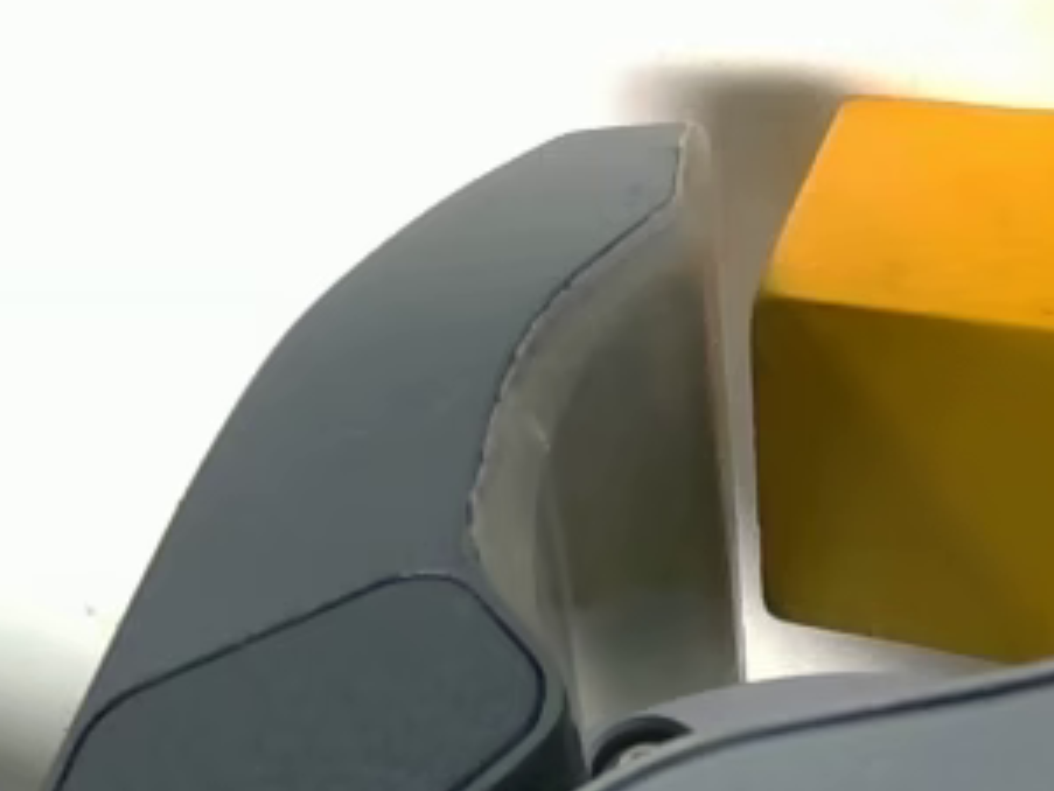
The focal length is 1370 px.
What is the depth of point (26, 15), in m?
0.179
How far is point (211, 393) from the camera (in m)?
0.208
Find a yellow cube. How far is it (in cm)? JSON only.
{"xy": [996, 299], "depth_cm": 11.6}
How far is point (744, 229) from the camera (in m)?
0.164
